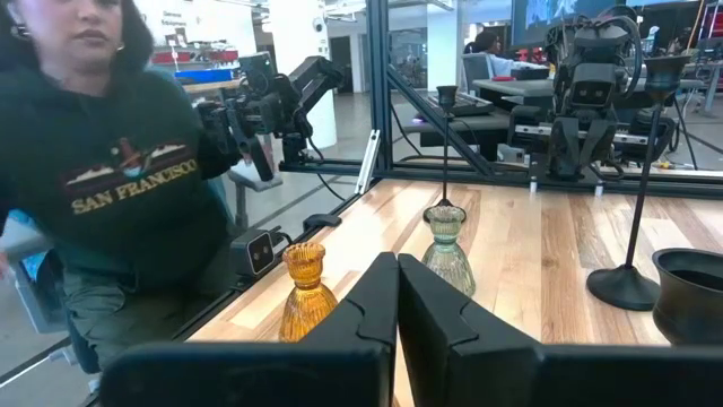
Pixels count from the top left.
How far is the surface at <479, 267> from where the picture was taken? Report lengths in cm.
45.2 cm

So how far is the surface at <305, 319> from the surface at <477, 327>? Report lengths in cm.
29.0 cm

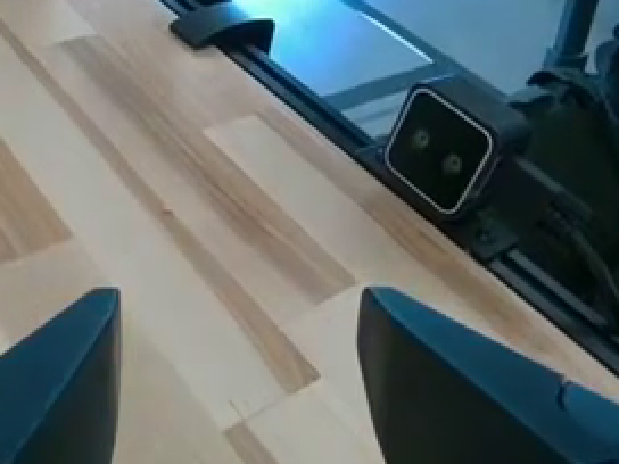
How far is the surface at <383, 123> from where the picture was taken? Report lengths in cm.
196.3 cm

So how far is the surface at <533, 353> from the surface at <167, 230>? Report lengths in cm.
15.1 cm

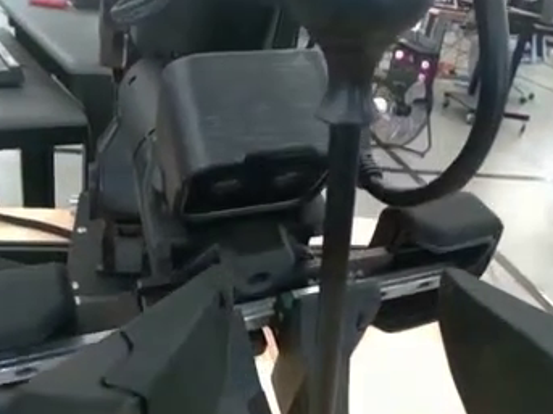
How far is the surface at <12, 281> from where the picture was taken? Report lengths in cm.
14.9 cm

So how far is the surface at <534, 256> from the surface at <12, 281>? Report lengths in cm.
299.0 cm

